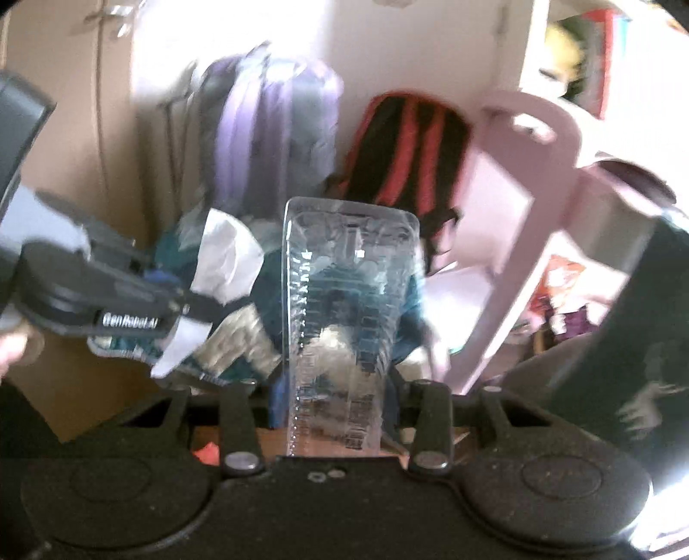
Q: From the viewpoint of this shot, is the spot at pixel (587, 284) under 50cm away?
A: No.
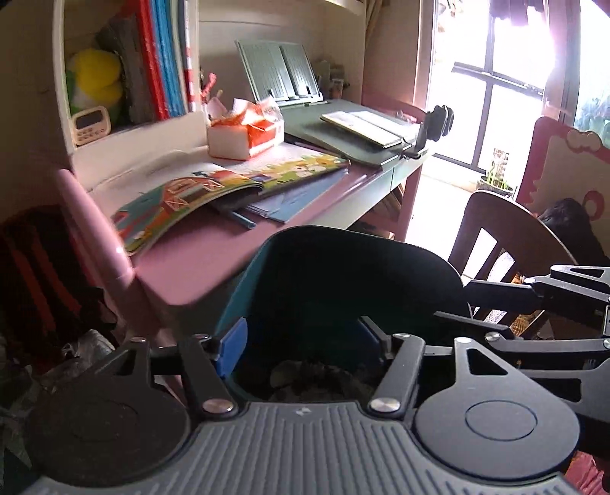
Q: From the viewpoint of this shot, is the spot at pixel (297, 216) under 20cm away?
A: No.
